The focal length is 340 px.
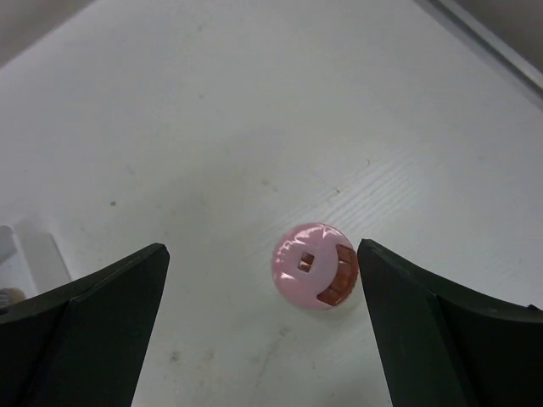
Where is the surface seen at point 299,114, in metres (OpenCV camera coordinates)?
(0.025, -0.090, 0.323)

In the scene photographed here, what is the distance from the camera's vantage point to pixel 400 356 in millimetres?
101

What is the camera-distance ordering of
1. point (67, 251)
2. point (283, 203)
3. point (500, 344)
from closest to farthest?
point (500, 344) → point (283, 203) → point (67, 251)

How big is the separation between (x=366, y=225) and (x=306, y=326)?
0.318 feet

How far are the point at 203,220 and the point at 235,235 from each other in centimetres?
3.6

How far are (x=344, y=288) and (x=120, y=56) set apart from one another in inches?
14.83

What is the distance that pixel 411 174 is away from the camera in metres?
0.288

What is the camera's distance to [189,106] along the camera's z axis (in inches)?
13.81

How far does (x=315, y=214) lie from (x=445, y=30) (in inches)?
8.67

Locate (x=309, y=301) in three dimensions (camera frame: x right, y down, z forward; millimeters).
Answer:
(19, 49, 172)

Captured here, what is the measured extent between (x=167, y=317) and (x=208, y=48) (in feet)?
0.931

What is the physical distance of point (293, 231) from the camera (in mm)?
185

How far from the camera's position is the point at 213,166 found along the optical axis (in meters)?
0.327

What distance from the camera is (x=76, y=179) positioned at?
1.161ft

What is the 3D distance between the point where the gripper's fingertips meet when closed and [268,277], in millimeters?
145

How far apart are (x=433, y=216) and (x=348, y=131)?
10.6 cm

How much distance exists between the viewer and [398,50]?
1.055ft

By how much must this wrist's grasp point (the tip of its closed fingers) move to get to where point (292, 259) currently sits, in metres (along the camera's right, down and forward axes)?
(0.015, 0.009, 0.031)

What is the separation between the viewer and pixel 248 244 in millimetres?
299

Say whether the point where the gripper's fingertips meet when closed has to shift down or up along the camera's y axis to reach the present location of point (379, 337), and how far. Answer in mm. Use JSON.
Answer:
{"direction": "down", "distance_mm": 29}

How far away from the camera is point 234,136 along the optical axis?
331mm

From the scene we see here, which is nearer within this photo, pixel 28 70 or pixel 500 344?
pixel 500 344

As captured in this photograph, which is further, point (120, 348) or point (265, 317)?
point (265, 317)

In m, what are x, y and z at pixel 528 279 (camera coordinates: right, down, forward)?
(0.193, 0.055, 0.250)

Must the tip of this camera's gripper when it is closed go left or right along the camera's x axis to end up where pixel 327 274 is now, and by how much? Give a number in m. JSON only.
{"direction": "right", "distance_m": 0.034}

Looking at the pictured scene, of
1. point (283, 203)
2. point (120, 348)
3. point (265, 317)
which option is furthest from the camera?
point (283, 203)

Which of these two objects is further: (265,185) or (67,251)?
(67,251)
